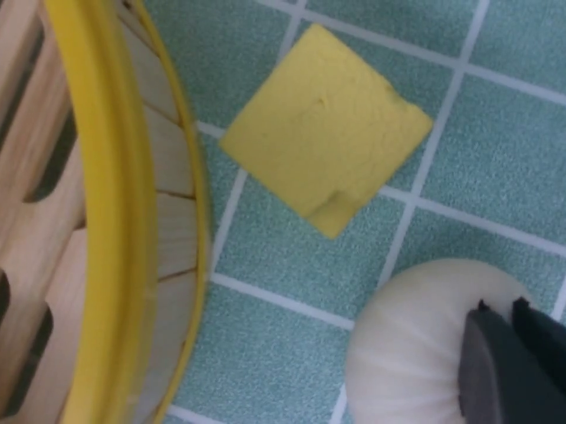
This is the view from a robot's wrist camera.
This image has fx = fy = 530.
Looking at this photo, what's the depth of the yellow cube seen at column 325, row 126? Tell me briefly.
Answer: Close to 12.5 centimetres.
Looking at this photo, what's the depth of pixel column 420, row 175? Tell me briefly.
Answer: Close to 15.8 centimetres.
Looking at this photo, what's the depth of pixel column 101, row 350? Tell me briefly.
Answer: Close to 9.4 centimetres.
